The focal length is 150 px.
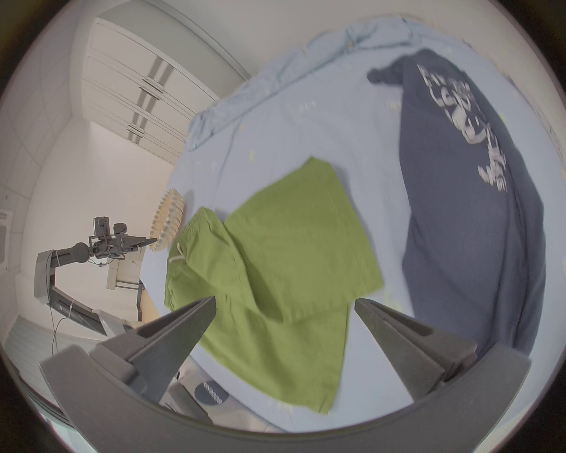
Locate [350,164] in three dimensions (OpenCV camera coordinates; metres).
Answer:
(0.111, -0.102, 0.226)

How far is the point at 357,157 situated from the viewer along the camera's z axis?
0.223 metres

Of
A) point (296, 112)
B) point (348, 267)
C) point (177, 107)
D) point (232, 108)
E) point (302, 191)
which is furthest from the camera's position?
point (177, 107)

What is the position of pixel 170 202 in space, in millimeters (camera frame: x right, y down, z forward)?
(-540, -119, 631)

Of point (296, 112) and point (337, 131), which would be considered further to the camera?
point (296, 112)

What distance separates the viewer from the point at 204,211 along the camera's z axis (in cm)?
38.9

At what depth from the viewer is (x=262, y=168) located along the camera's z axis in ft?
1.144

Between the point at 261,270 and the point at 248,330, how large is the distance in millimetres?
105

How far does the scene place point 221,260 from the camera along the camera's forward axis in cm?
29.8

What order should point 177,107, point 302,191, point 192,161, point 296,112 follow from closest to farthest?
point 302,191
point 296,112
point 192,161
point 177,107

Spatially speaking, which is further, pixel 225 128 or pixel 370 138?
pixel 225 128

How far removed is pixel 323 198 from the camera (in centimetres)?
22.6

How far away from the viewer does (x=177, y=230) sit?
511 millimetres

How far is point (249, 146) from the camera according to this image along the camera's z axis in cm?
42.7

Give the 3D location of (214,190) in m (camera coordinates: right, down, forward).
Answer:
(-0.217, -0.116, 0.457)

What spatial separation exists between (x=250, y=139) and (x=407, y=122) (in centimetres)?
41.5

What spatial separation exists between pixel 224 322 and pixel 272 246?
178mm

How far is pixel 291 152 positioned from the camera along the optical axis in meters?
0.312

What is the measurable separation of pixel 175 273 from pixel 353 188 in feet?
1.617

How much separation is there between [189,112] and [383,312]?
5.844 ft

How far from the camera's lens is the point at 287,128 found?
350mm

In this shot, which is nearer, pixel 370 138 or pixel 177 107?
pixel 370 138

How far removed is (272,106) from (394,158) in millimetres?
458
